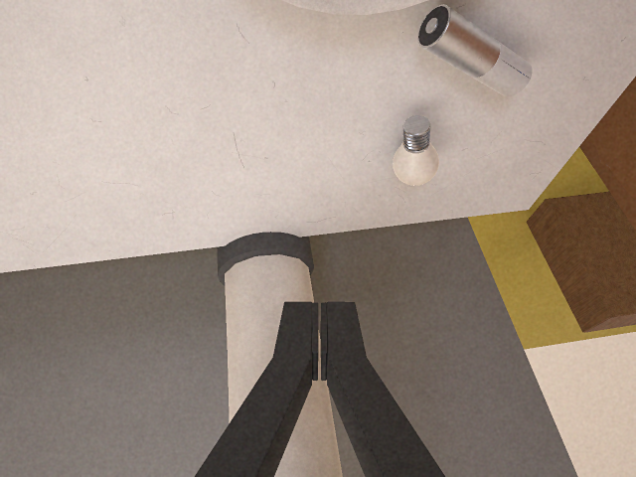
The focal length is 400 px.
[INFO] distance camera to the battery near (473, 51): 204 millimeters
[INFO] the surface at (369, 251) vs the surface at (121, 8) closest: The surface at (121, 8)
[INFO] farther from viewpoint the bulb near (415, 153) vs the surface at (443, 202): The surface at (443, 202)
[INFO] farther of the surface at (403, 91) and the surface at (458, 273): The surface at (458, 273)
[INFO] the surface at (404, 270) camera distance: 495 millimeters
